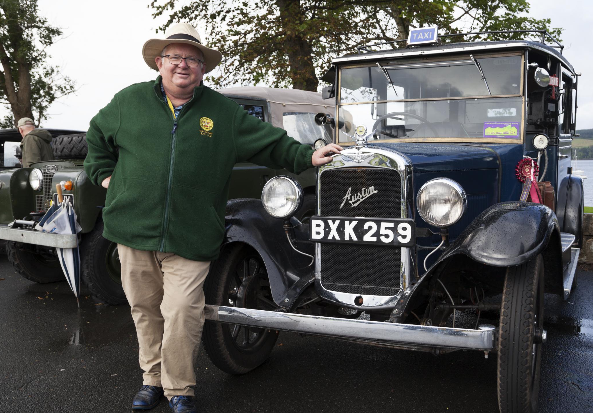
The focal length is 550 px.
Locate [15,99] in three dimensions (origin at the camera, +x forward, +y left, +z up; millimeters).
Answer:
(11562, 5889, 2248)

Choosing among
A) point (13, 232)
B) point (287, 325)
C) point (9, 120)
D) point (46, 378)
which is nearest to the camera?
point (287, 325)

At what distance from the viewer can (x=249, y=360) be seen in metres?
3.35

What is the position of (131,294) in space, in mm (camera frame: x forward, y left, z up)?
(2835, 848, -448)

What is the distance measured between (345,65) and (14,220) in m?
3.72

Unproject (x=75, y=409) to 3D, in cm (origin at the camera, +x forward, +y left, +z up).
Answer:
(293, 117, -107)

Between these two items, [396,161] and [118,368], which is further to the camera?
[118,368]

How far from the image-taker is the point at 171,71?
9.12 feet

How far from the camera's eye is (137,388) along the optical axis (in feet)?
10.5

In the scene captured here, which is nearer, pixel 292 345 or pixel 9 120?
pixel 292 345

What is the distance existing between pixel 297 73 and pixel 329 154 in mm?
9146

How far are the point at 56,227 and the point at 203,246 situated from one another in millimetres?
2681

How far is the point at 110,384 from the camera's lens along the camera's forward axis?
3.26m

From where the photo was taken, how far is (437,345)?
7.87 ft

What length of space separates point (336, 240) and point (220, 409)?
108 cm

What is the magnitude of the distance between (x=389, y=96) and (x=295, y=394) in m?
2.23

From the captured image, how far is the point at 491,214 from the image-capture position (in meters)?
2.74

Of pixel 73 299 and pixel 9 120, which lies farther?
pixel 9 120

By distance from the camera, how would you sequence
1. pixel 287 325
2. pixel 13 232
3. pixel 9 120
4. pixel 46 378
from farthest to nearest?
pixel 9 120 > pixel 13 232 > pixel 46 378 > pixel 287 325

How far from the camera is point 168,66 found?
2.78 meters

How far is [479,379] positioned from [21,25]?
1165 cm

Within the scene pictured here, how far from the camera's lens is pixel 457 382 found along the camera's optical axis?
10.5ft

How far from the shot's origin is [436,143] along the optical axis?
386cm
